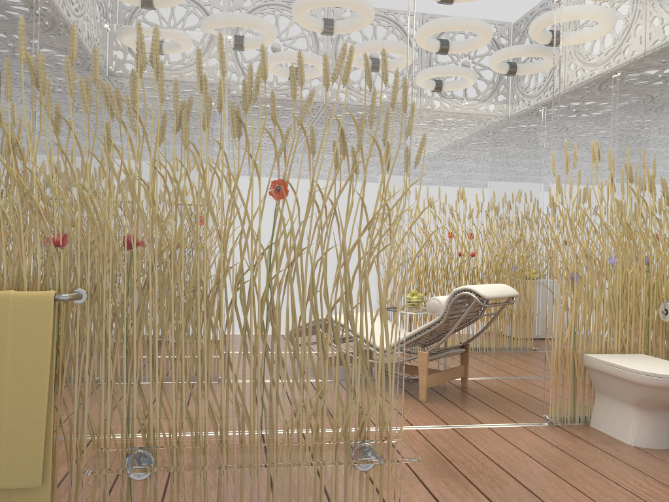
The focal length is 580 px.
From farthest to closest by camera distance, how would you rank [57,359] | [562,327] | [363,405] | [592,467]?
[562,327], [592,467], [363,405], [57,359]

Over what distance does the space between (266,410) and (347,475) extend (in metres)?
0.36

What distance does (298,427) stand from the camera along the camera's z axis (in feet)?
6.35

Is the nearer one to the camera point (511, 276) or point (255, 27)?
point (255, 27)

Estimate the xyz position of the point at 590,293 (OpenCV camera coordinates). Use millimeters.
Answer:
(1548, 255, 3507)

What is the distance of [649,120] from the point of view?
11.7 ft

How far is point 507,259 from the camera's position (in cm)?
610

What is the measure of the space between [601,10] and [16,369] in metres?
3.61

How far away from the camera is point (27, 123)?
5.85 ft

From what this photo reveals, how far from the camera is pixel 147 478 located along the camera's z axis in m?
1.85

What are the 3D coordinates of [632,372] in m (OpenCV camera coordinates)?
(1.59, 0.64, 3.08)

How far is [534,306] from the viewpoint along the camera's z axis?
6.16 metres

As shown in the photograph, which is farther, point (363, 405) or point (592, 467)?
point (592, 467)

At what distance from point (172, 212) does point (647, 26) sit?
3.24 m

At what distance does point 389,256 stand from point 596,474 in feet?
5.34

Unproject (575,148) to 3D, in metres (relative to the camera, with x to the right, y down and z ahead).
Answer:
(1.45, -0.62, 3.49)

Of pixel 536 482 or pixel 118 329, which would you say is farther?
pixel 536 482

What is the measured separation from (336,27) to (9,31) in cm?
102

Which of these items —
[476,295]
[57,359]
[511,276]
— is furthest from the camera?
[511,276]

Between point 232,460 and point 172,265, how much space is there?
0.63 m

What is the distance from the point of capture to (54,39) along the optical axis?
5.89ft

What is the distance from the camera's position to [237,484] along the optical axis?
190cm

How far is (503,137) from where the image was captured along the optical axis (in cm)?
608
